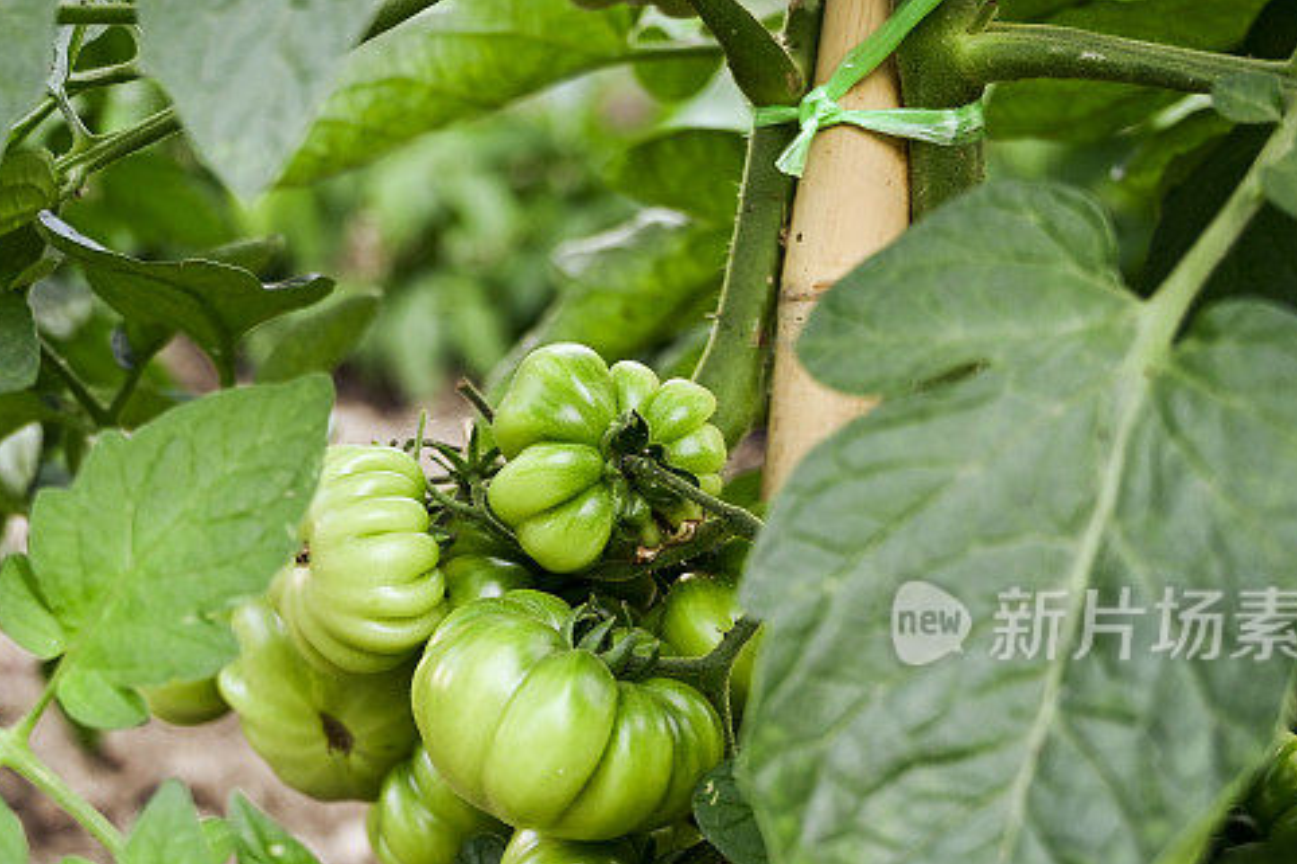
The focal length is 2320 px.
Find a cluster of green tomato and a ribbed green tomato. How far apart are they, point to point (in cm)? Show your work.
Cluster of green tomato: pixel (507, 652), depth ≈ 53.5 cm
Ribbed green tomato: pixel (558, 722), depth ≈ 52.0 cm
Gap across the image ≈ 1.9 cm
Depth gap = 53.5 - 52.0 = 1.5 cm
Total distance = √(gap across the image² + depth gap²) = √(1.9² + 1.5²) = 2.4 cm
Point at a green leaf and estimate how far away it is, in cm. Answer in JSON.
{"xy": [1072, 515], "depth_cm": 40.9}
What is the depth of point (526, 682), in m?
0.53
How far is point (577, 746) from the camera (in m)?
0.53
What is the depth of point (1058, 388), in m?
0.42
